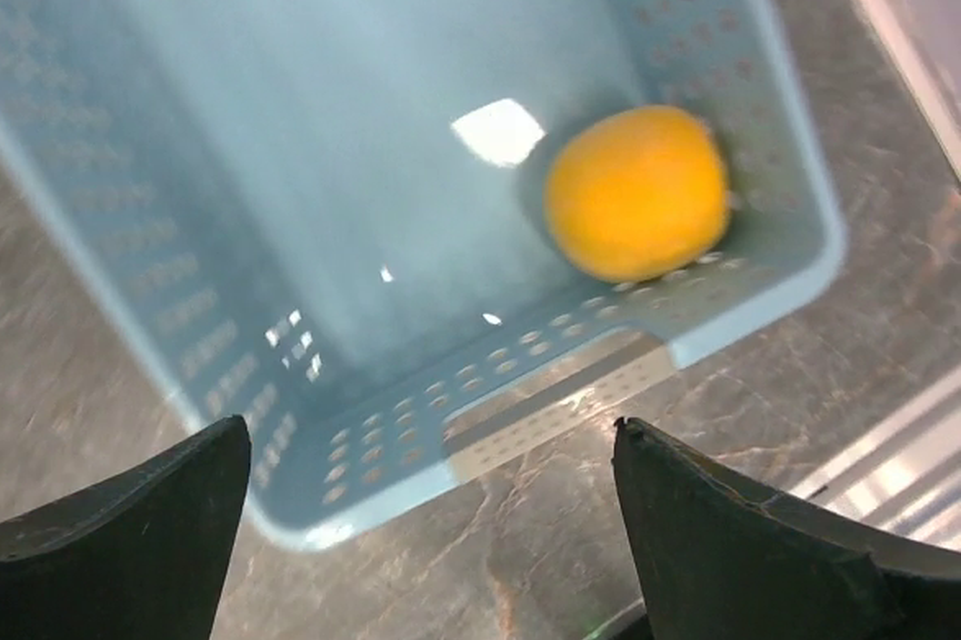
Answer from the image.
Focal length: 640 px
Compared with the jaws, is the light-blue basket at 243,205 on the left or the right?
left
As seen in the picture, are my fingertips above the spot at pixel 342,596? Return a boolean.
true
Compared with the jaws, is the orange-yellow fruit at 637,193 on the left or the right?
right
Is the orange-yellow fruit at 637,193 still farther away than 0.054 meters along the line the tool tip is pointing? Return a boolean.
true
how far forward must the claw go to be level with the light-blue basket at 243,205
13.0 centimeters
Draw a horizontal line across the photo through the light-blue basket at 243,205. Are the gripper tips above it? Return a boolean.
false
